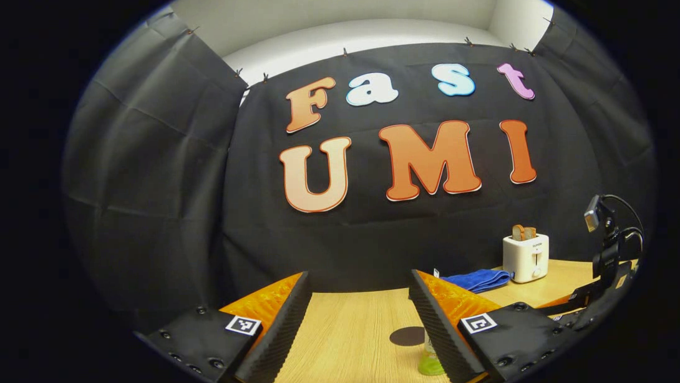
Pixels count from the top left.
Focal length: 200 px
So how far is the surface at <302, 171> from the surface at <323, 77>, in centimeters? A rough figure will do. Roughly 56 cm in a straight line.
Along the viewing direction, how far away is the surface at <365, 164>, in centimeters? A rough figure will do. Approximately 70 cm.
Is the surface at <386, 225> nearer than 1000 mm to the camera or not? yes
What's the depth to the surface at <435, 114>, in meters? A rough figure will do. 0.66 m.
